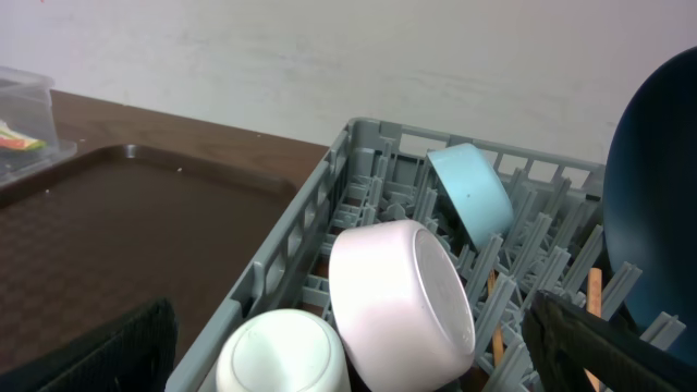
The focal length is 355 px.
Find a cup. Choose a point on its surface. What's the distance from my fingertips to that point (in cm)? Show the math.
Where the fingertips would meet: at (344, 324), depth ≈ 9.5 cm
Cup: at (285, 354), depth ≈ 16.4 cm
Forward = object depth - fingertip depth = 16.4 - 9.5 = 6.9 cm
Right of the fingertips ≈ -2.8 cm
Down from the fingertips ≈ 4.0 cm
Distance = sqrt(forward^2 + right^2 + down^2) = sqrt(6.9^2 + (-2.8)^2 + 4.0^2) = 8.5 cm
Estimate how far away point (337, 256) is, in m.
0.218
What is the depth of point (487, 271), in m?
0.304
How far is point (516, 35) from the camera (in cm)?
49.7
